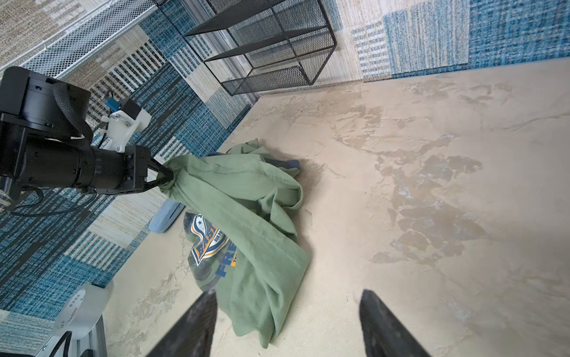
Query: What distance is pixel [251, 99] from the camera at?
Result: 844 millimetres
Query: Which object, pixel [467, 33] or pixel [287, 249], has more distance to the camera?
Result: Pixel [467, 33]
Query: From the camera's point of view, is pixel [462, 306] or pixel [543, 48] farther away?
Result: Pixel [543, 48]
